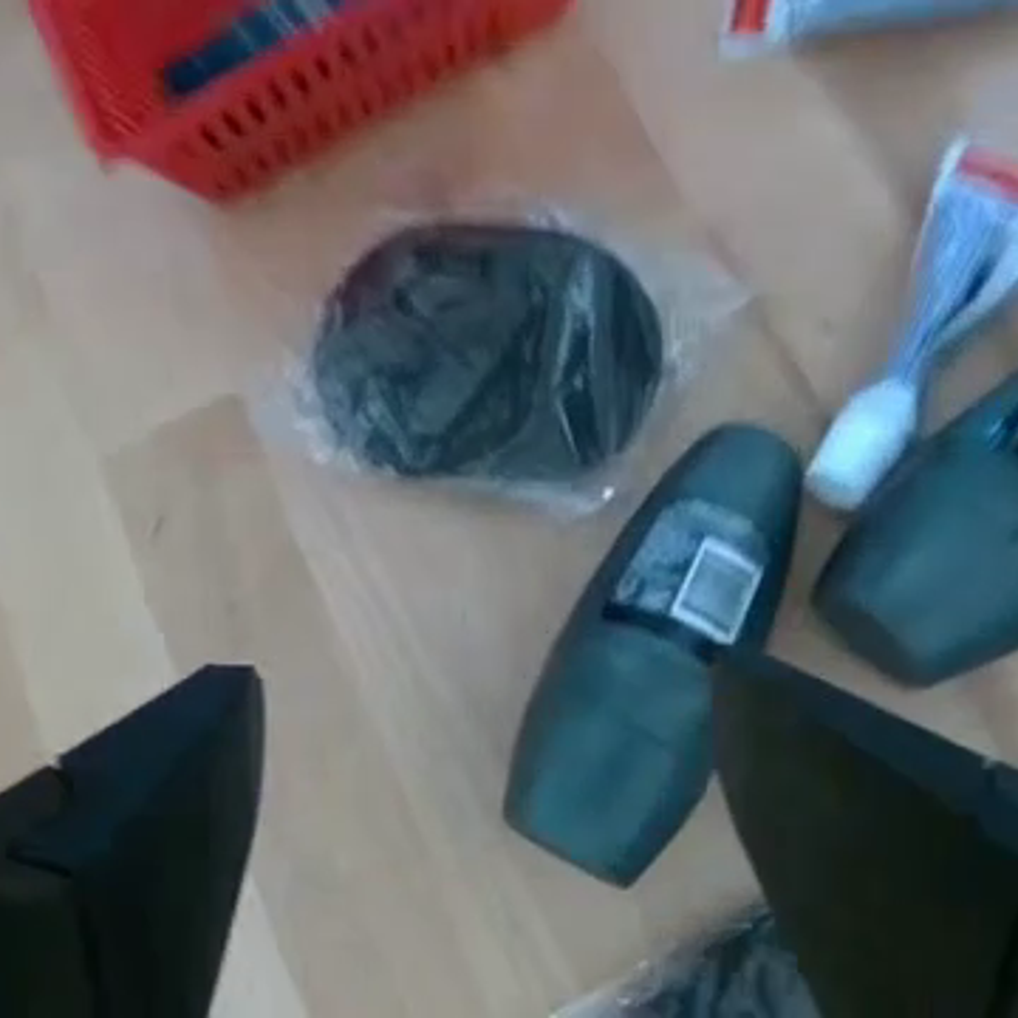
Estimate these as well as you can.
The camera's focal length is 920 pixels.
**Which half of the picture (left or right) would you mask so that the tube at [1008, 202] stays visible? Answer in JSON.**
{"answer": "left"}

**Turn the image a quarter turn counterclockwise. Which of the cap at [872, 434] or the tube would then be further right? Answer in JSON.**
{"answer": "the cap"}

**If a lid made to fit the plastic wrap at [513, 335] were put over the cap at [872, 434], would it be too small? Answer in JSON.**
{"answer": "no"}

